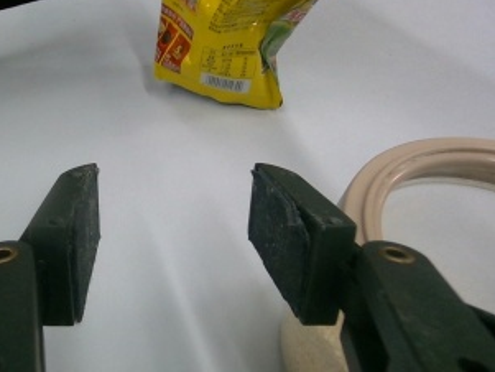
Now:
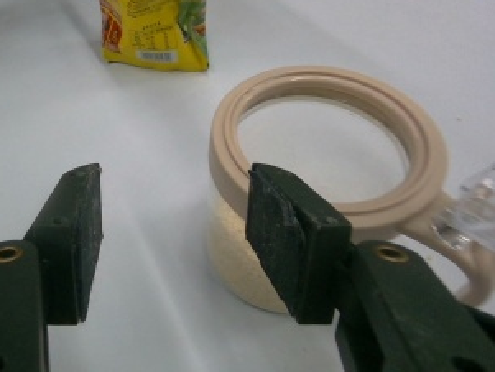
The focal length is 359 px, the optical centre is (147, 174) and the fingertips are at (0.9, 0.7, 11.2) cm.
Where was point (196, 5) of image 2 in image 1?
[283, 33]
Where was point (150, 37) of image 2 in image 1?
[227, 59]
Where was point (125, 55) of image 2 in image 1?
[185, 76]
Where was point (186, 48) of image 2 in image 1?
[261, 80]
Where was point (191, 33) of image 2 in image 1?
[268, 64]
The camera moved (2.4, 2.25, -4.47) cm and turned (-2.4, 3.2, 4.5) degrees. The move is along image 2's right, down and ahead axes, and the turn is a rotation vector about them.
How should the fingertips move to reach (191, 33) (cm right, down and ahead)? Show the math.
Match in image 1: (268, 64)
Lens distortion: small
Without the rotation = (268, 64) rotated by (2.4, -3.2, -4.5) degrees = (238, 41)
Shift in x = 238 − 191 = 47 px
Pixels from centre = 238 − 147 = 91 px
Depth = (focal length × move right − pixels from centre × move ahead) ÷ shift = (359 × 2.4 − 91 × (-4.47)) ÷ 47 = (861.6 − (-406.77)) ÷ 47 = 1268.37 ÷ 47 = 27.0 cm
Right of the camera = (x − centre x) × depth ÷ focal length = (191 − 147) × 27.0 ÷ 359 = 3.3 cm
Down from the camera = (y − centre y) × depth ÷ focal length = (33 − 174) × 27.0 ÷ 359 = -10.6 cm
Offset = (right, down, depth) − fingertips = (3.3, -10.6, 27.0) − (0.9, 0.7, 11.2) = (2.4, -11.3, 15.8) cm
Between the fingers? no
